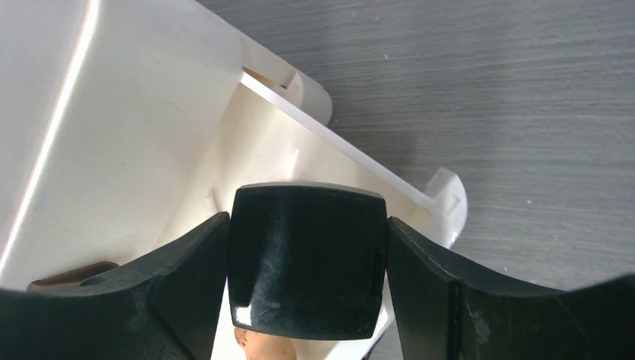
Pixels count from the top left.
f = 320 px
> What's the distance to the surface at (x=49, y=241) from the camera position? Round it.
12 cm.
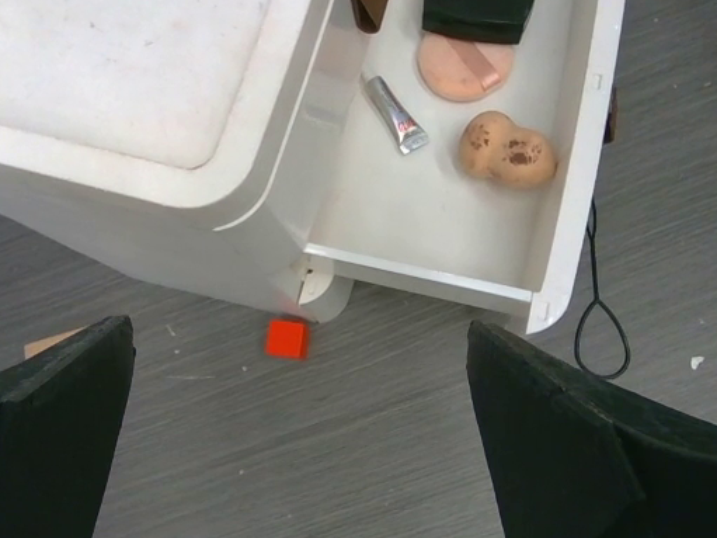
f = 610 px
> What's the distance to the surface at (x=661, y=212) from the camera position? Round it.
44 cm.
